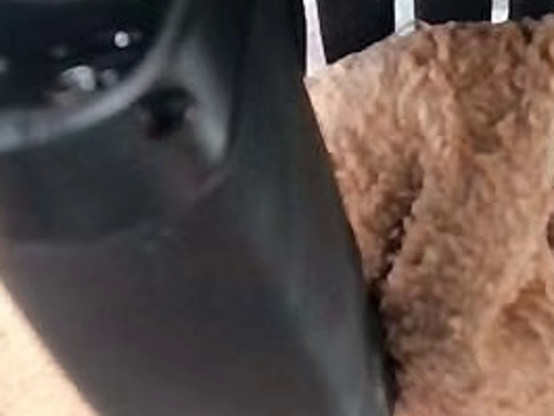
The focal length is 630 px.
Give the depth of the surface at column 314, row 375 relative to the camera. 8.5 centimetres.
how far away is the surface at column 7, row 274 from the surface at column 191, row 387 2.6 centimetres.
How far is the surface at column 151, row 304 from where the picture was taken? 7.4 centimetres.
The surface at column 297, row 210 is how far from the surface at column 314, row 375? 2.4 centimetres.
At what distance from the camera does the surface at column 289, row 410 appear? 8.8 centimetres.
Report the depth value at the surface at column 120, row 3. 6.2 centimetres.
What's the spatial distance between the surface at column 151, row 304 and the surface at column 289, row 410? 2.7 centimetres.
Find out if the surface at column 297, row 210 is farther than 17 centimetres from the camera Nope.
